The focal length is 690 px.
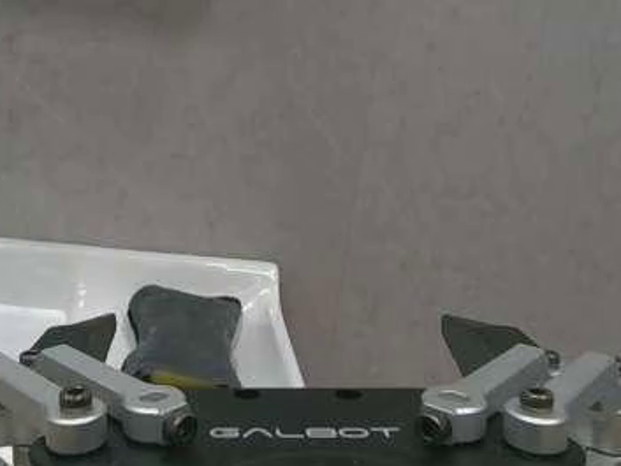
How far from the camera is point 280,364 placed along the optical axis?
0.62 metres

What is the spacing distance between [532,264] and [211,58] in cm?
44.7

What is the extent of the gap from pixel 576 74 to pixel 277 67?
0.34 meters

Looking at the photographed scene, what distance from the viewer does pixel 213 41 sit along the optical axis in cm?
70.8

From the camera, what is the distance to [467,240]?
2.705ft

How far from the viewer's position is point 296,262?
0.80m

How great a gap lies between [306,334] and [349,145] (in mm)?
230

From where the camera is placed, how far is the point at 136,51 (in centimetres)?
69.6

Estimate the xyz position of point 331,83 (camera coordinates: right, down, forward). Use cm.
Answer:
(2.2, -16.4, 74.4)

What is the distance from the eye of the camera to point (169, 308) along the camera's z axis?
67.6cm

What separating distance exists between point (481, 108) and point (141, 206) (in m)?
0.39

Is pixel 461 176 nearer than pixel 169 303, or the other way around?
pixel 169 303

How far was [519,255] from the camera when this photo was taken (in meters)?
0.84

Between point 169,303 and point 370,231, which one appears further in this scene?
point 370,231

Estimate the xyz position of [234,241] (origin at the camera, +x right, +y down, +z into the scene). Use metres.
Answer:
(-0.086, 0.009, 0.777)

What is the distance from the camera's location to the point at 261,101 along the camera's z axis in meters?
0.73

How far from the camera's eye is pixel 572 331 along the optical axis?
2.892 ft

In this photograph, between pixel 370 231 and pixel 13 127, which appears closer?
pixel 13 127

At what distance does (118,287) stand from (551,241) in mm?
503

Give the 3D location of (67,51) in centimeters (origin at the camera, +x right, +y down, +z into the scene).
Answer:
(-25.2, -18.8, 68.3)

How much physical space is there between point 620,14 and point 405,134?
0.896ft
